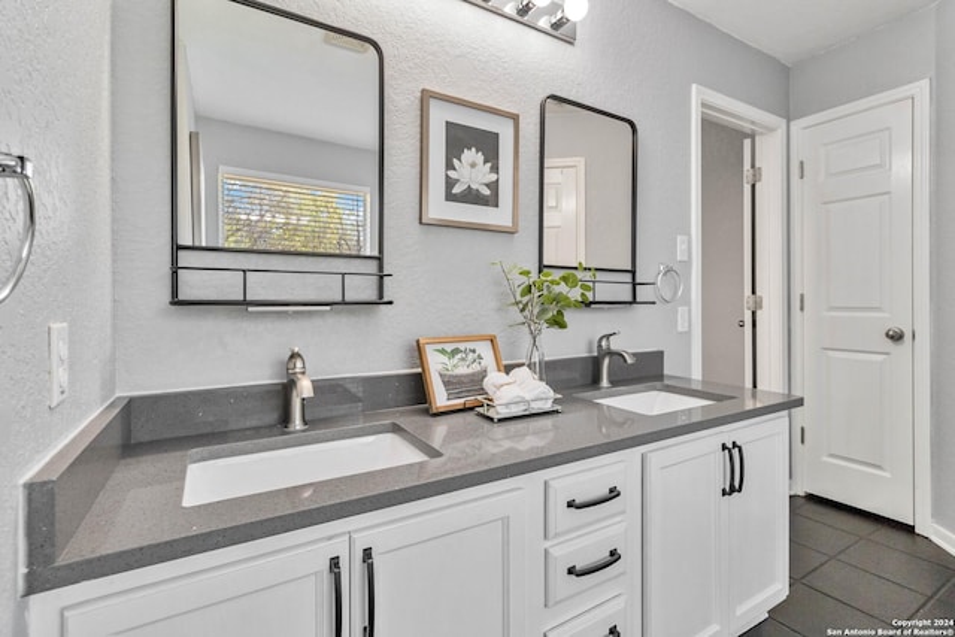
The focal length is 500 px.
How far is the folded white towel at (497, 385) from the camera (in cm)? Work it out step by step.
Edge pixels: (484, 389), (507, 374)
Actual span ≈ 8.2 cm
Span in the image = √((507 - 484)² + (389 - 374)²) = 27 px
Distance = focal length · actual span / span in the image = 500 · 8.2 / 27 = 151.9 cm
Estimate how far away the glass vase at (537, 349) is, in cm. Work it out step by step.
Edge pixels: (534, 324), (538, 379)
Actual span ≈ 18.6 cm
Span in the image = √((538 - 534)² + (379 - 324)²) = 55 px
Distance = focal length · actual span / span in the image = 500 · 18.6 / 55 = 169.1 cm
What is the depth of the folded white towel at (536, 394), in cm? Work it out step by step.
Edge pixels: (523, 394), (555, 394)
Actual span ≈ 9.3 cm
Span in the image = 555 - 523 = 32 px
Distance = focal length · actual span / span in the image = 500 · 9.3 / 32 = 145.3 cm
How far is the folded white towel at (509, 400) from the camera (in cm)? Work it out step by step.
Edge pixels: (492, 405), (524, 394)
Actual span ≈ 9.5 cm
Span in the image = √((524 - 492)² + (405 - 394)²) = 34 px
Distance = focal length · actual span / span in the image = 500 · 9.5 / 34 = 139.7 cm
